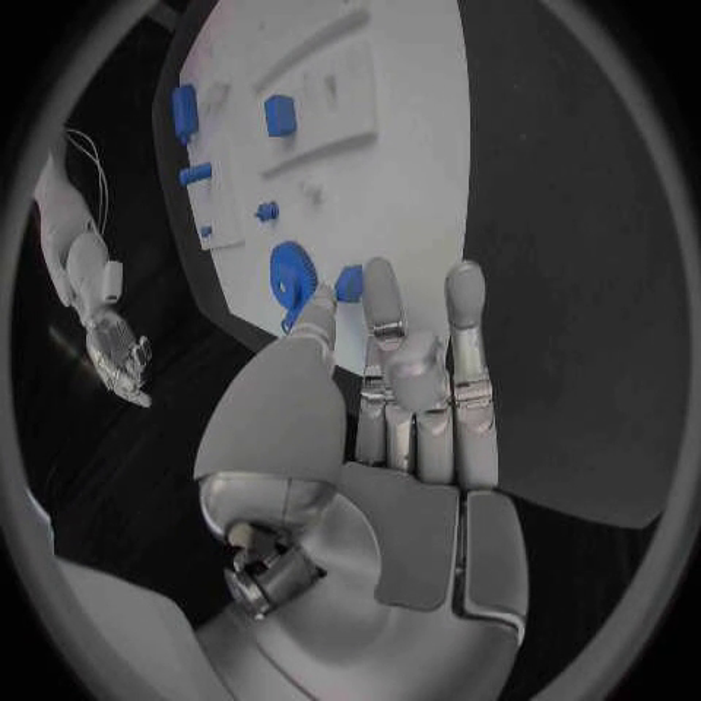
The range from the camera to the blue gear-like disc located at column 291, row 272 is 163 millimeters.
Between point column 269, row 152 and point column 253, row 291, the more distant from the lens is point column 253, row 291.
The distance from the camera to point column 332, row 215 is 134 millimeters.
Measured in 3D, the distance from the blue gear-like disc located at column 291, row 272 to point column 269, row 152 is 86 millimeters.
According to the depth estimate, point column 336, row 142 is 96 millimeters from the camera.
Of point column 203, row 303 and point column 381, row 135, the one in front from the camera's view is point column 381, row 135.
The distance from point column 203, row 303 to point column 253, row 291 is 398 millimeters.
